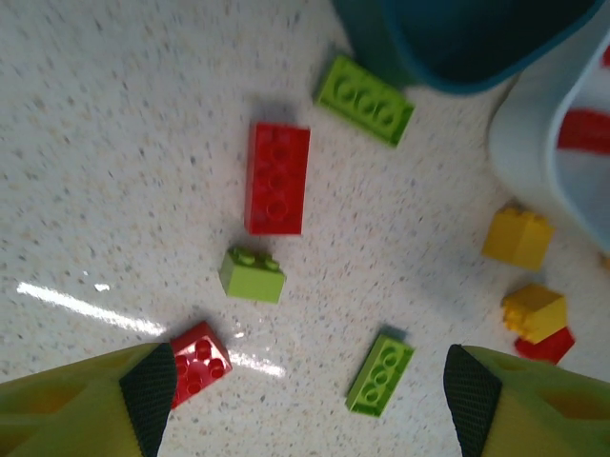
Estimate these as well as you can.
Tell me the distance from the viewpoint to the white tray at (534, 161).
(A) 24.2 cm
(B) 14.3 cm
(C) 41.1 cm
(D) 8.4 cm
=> (A) 24.2 cm
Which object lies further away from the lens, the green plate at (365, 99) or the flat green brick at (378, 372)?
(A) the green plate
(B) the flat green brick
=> (B) the flat green brick
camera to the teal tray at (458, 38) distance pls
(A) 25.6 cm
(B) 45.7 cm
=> (A) 25.6 cm
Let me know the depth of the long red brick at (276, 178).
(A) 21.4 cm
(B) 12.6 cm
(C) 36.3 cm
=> (A) 21.4 cm
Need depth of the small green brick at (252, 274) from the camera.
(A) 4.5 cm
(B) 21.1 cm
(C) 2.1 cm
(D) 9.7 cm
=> (B) 21.1 cm
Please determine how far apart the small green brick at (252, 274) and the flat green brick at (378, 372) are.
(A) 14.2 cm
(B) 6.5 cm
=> (A) 14.2 cm
